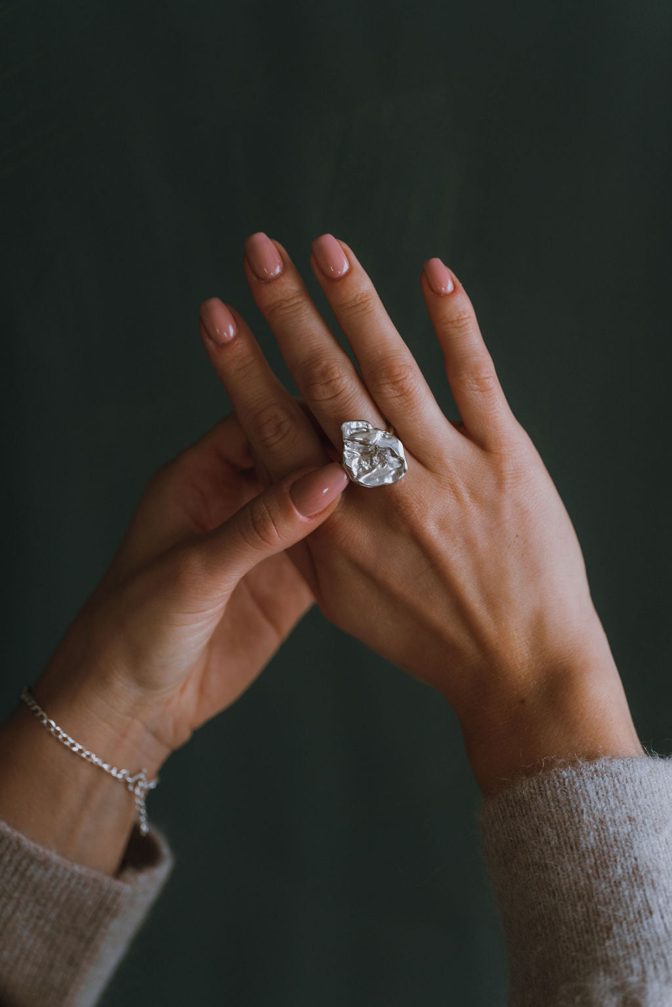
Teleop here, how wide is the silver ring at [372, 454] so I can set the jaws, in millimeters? about 19 millimeters
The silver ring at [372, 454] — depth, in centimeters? about 35.0 centimeters
